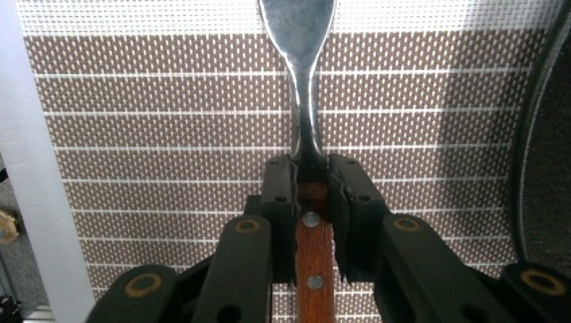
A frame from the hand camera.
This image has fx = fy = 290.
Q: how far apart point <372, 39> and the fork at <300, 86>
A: 3.0 centimetres
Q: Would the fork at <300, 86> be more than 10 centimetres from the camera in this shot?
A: No
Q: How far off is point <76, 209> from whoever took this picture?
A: 11.4 centimetres
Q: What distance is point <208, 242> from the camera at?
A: 11.9 centimetres
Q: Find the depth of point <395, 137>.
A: 10.3 centimetres
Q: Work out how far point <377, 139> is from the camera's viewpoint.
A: 10.3 centimetres
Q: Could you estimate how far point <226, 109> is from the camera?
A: 10.0 centimetres
